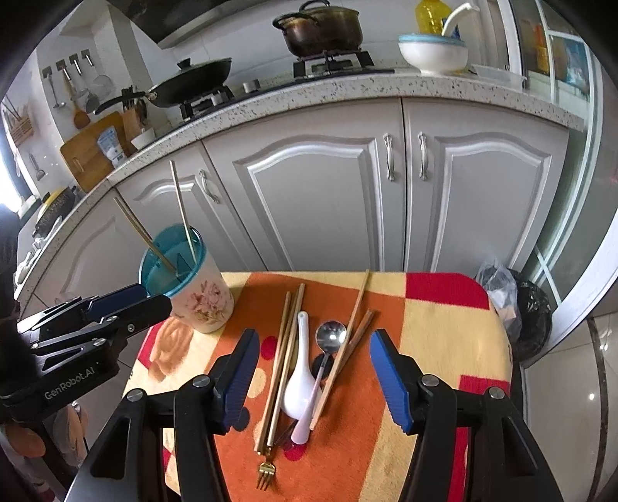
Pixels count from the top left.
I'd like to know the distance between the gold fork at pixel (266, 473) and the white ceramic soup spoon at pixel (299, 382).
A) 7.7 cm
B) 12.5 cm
B)

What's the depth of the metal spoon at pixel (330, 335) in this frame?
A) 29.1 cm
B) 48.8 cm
A)

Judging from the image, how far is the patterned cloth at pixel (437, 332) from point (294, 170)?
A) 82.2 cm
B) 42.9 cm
B)

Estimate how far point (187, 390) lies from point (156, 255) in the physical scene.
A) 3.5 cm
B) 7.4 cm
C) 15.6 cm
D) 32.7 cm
D)

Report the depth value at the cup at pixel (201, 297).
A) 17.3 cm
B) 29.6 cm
B)

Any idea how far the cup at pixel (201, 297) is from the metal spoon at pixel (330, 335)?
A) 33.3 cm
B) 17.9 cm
B)

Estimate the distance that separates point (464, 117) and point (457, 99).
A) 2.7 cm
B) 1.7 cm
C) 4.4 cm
C)

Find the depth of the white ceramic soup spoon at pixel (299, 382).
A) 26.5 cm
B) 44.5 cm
A)

